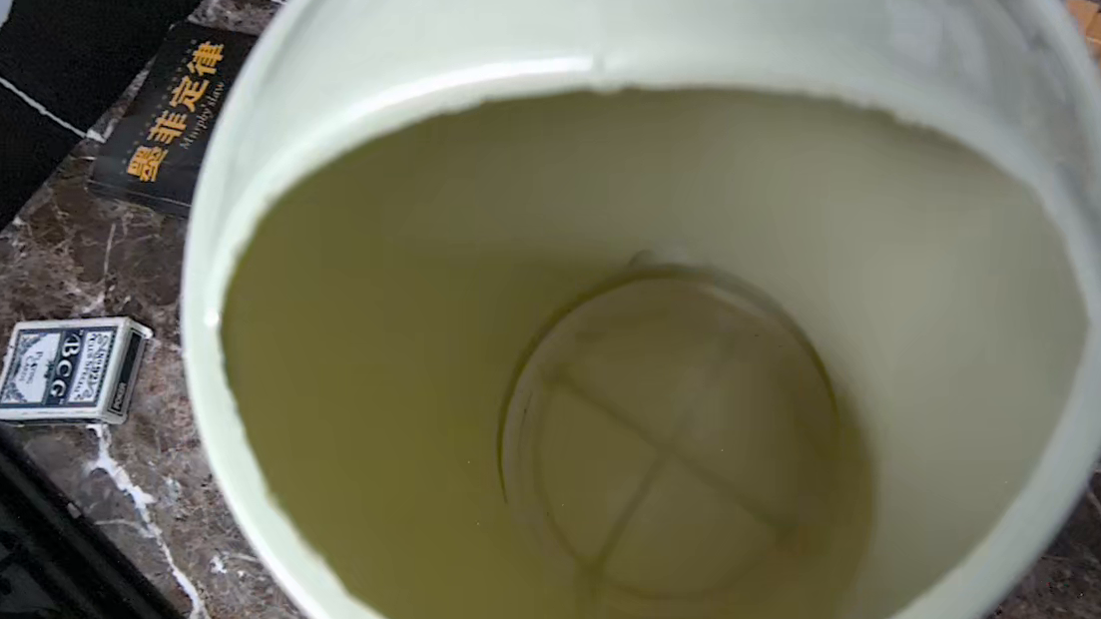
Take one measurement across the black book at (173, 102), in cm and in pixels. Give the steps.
Actual size ≈ 14.6 cm
Edges: (135, 201), (203, 26)
Size in the image = √((203 - 135)² + (201 - 26)²) = 188 px
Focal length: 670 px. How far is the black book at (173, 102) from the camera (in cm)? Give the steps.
Distance = focal length × actual size / size in the image = 670 × 14.6 / 188 = 52.0 cm
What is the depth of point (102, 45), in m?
0.55
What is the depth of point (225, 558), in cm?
40.7
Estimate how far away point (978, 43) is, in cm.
7.1
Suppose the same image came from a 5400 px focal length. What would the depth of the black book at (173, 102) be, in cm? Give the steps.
Distance = focal length × actual size / size in the image = 5400 × 14.6 / 188 = 419.4 cm
